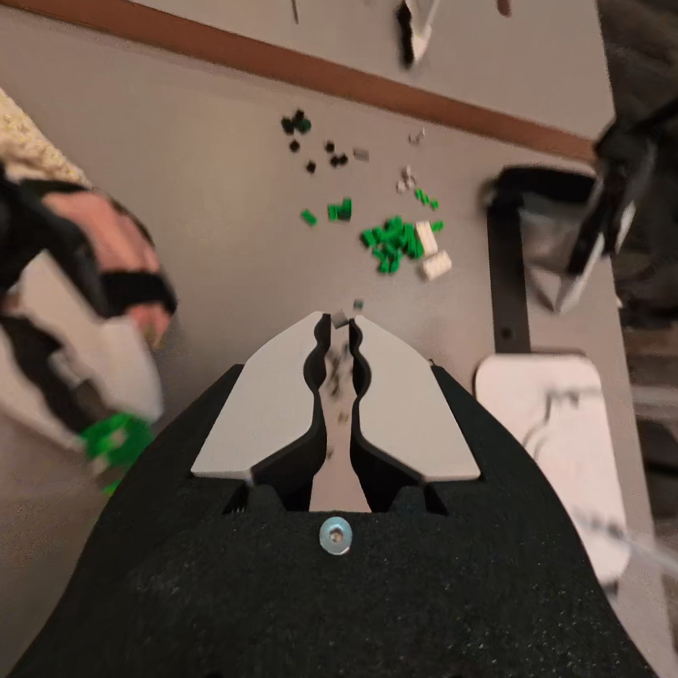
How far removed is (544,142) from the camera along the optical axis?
366 millimetres

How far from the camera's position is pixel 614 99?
1560 mm

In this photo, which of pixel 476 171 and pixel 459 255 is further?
pixel 476 171

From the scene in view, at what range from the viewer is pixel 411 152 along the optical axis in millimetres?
326

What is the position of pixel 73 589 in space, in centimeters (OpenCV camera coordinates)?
(-4.3, 4.1, 4.6)

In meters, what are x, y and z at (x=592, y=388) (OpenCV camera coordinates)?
(0.290, 0.057, 0.326)

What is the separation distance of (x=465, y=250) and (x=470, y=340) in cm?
10.4

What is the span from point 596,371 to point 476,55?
39.7 centimetres

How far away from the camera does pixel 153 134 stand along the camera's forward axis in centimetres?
25.9

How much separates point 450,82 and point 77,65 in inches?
14.36

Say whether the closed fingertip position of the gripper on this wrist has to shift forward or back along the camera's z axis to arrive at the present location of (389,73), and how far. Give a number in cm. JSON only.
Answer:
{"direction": "forward", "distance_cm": 15.5}

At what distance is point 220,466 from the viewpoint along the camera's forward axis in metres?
0.064

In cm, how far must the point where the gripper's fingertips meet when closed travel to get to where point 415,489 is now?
9.5

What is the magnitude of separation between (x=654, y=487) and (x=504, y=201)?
1.627 meters

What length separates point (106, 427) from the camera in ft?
0.484

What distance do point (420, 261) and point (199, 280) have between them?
0.219 metres

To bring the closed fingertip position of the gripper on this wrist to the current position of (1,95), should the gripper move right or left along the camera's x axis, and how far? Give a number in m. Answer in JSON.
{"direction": "left", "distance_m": 0.250}

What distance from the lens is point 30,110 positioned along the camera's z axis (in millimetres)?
237

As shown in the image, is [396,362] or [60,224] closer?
[396,362]

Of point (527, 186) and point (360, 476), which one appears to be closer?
point (360, 476)

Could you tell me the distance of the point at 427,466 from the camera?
0.064 metres

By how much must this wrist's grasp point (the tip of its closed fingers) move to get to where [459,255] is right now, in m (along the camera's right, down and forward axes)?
(0.135, -0.084, 0.176)

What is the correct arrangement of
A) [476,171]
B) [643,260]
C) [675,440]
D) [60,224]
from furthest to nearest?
[643,260]
[675,440]
[476,171]
[60,224]

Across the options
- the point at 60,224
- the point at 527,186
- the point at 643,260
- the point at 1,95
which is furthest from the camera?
the point at 643,260

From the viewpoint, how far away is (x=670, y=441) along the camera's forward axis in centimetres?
118.8

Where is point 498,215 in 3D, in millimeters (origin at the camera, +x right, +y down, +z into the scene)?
(192, -149, 342)

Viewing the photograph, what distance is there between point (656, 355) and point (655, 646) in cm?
159.6
